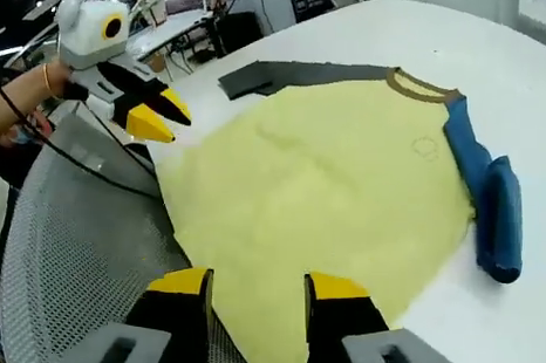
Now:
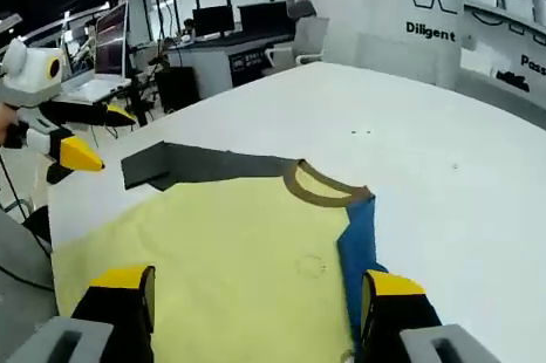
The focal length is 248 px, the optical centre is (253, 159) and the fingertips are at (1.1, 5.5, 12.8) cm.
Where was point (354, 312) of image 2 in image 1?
[469, 181]
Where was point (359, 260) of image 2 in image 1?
[464, 141]
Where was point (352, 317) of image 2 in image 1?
[467, 186]
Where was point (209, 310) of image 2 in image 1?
[340, 184]
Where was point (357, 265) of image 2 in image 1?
[464, 145]
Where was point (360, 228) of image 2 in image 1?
[459, 119]
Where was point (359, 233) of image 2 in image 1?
[459, 123]
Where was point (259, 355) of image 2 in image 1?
[396, 220]
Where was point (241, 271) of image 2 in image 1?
[366, 149]
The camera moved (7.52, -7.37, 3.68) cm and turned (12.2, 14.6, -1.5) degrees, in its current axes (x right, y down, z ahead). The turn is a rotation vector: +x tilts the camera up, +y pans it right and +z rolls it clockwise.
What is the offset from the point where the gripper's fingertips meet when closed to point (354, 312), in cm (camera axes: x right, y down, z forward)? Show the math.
Match in image 1: (469, 181)
Lens distortion: too large to triangulate
Depth by eye ~ 19.1 cm
Right of the camera ~ 9.7 cm
Down from the camera ~ 14.7 cm
Offset = (right, down, depth) - fingertips = (9.7, 14.7, 19.1) - (1.1, 5.5, 12.8) = (8.6, 9.2, 6.3) cm
Is that point where the fingertips would close? no
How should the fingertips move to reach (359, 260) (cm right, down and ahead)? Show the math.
Match in image 1: (464, 141)
Lens distortion: too large to triangulate
Depth by eye ~ 23.9 cm
Right of the camera ~ 11.7 cm
Down from the camera ~ 11.1 cm
Offset = (right, down, depth) - fingertips = (11.7, 11.1, 23.9) - (1.1, 5.5, 12.8) = (10.6, 5.6, 11.1) cm
Is that point where the fingertips would close? no
